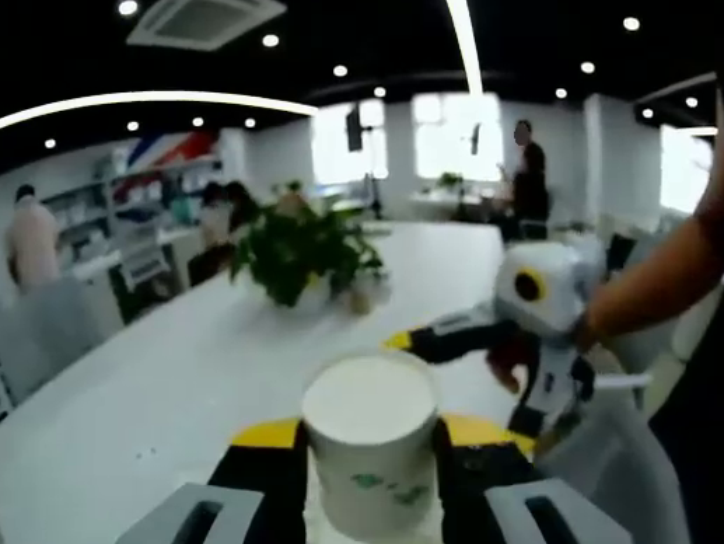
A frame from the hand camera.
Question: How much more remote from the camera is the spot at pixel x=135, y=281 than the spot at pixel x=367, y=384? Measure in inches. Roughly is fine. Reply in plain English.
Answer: The depth of the spot at pixel x=135, y=281 exceeds that of the spot at pixel x=367, y=384 by 81 in.

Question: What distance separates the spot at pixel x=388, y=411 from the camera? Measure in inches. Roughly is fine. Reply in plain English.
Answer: The image puts the spot at pixel x=388, y=411 at a depth of 4 in.

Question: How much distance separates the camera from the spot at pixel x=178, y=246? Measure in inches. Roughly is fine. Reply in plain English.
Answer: The spot at pixel x=178, y=246 has a depth from the camera of 102 in.

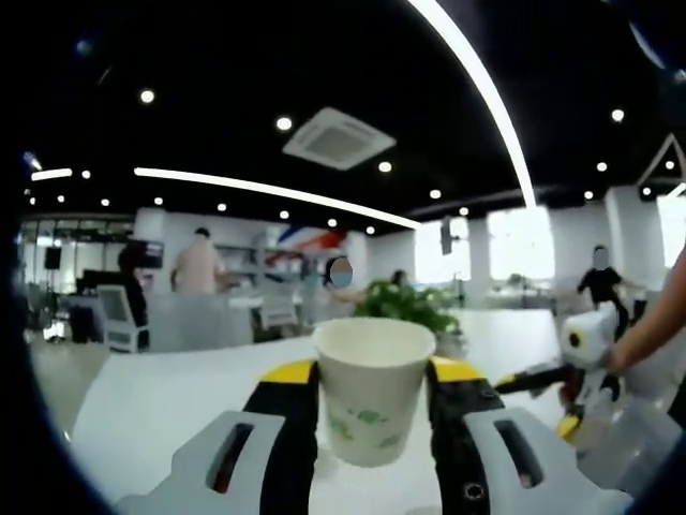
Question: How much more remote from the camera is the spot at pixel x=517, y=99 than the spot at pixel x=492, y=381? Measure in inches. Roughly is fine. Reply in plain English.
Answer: The depth of the spot at pixel x=517, y=99 exceeds that of the spot at pixel x=492, y=381 by 44 in.

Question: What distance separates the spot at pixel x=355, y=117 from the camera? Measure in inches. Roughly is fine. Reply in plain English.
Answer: The image puts the spot at pixel x=355, y=117 at a depth of 70 in.

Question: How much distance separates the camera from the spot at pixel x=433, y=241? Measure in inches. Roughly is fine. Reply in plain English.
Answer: The spot at pixel x=433, y=241 has a depth from the camera of 242 in.

